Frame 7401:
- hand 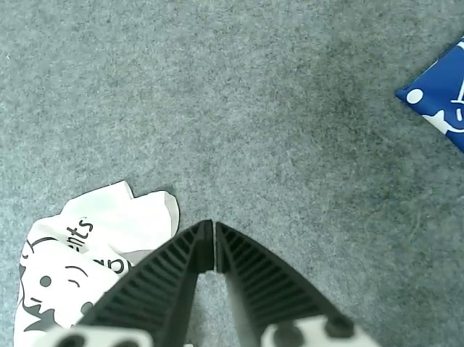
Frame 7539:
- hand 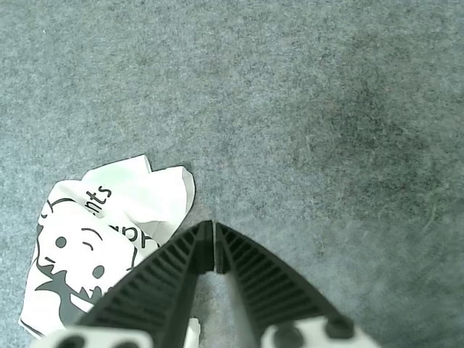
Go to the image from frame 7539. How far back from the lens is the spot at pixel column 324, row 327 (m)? Approx. 0.076 metres
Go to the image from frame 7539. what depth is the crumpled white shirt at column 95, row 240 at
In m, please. Approx. 0.269 metres
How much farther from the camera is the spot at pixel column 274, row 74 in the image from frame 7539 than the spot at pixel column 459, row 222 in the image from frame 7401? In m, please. 0.044 metres
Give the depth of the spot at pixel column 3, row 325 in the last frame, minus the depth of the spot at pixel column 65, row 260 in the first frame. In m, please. 0.076 metres
